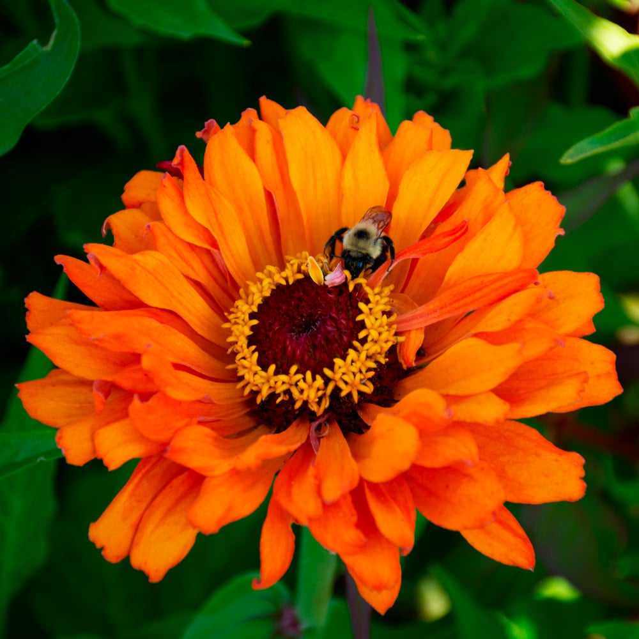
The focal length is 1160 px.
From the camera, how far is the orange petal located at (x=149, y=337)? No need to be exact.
It's roughly 16 cm from the lens.
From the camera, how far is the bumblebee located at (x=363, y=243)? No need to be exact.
It's roughly 18 cm from the lens.
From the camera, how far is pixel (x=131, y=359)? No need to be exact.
It's roughly 17 cm from the lens.
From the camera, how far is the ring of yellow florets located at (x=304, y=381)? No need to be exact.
It's roughly 18 cm from the lens.
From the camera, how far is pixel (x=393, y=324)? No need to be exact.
It's roughly 18 cm from the lens.
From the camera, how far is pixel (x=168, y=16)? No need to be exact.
It's roughly 20 cm from the lens.
